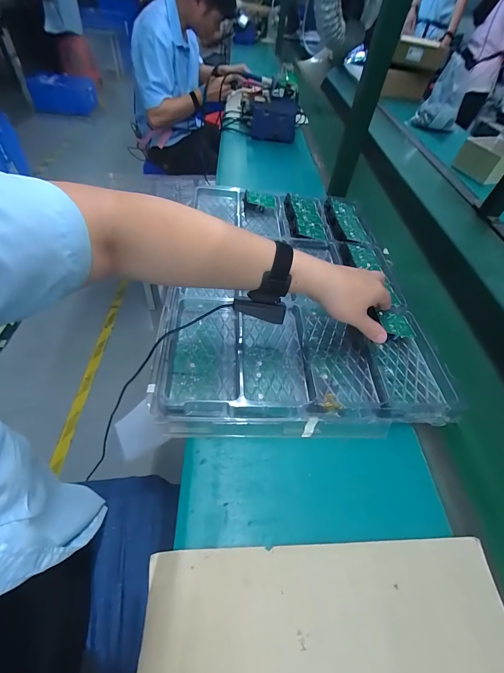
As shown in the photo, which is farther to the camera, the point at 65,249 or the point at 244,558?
the point at 244,558

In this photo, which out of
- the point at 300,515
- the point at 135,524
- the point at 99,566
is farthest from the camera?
the point at 135,524

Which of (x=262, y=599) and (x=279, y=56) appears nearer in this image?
(x=262, y=599)

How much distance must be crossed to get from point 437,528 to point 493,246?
728mm

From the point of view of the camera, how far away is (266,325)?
471 millimetres

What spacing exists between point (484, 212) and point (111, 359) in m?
1.422

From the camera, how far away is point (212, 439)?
1.242 feet

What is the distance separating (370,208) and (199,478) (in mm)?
694

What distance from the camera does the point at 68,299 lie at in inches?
54.22

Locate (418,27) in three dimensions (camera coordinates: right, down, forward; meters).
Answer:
(1.064, -1.976, 1.940)

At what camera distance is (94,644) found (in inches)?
14.06

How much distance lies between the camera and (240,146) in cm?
102.0

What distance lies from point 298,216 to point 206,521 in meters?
0.565

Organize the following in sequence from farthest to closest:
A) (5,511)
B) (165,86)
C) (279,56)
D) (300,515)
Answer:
(279,56) → (165,86) → (300,515) → (5,511)

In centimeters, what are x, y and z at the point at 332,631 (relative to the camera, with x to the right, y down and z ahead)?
(7.4, 27.1, 27.8)

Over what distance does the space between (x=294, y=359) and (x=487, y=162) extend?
38.64 inches

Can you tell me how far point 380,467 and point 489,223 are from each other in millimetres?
799

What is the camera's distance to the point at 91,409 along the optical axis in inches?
46.91

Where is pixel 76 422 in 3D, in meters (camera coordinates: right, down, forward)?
(-0.642, 0.315, 1.111)

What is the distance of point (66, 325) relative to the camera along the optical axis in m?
1.410

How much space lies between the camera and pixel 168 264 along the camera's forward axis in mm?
316

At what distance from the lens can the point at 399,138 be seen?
1.275 meters

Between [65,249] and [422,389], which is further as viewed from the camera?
[422,389]
